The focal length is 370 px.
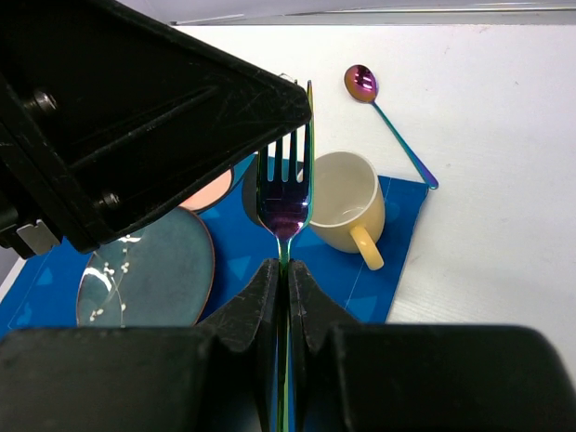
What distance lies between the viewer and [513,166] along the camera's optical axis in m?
0.39

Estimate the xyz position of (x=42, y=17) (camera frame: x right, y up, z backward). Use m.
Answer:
(-0.060, 0.048, -0.087)

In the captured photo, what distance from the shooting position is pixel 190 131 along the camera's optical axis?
11.4 centimetres

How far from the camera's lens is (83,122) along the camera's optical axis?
3.93 inches

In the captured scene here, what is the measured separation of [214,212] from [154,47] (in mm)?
406

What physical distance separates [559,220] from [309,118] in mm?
335

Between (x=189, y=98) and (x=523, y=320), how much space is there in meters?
0.35

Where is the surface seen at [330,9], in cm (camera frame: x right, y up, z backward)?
(7.0, 34.4, -60.6)

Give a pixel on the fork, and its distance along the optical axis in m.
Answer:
(285,195), 0.147 m

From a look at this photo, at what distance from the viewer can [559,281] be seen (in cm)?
32.9

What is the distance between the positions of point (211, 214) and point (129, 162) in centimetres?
39.3

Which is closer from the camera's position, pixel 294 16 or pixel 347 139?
pixel 347 139

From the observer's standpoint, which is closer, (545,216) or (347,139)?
(545,216)

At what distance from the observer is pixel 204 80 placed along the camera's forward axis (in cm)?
11.0

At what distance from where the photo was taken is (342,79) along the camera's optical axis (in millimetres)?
526

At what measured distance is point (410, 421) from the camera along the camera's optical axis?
28 mm

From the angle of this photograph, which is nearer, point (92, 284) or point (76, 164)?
point (76, 164)

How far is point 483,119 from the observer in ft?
1.38
